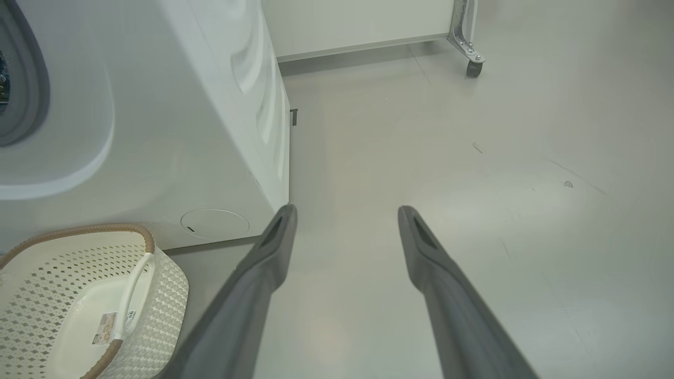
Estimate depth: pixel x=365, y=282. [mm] 442mm.
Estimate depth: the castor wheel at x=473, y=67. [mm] 765mm.
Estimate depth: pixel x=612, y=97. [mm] 669mm.
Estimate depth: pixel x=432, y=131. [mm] 652mm.
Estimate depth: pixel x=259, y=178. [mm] 371mm.
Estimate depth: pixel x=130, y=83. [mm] 230mm.
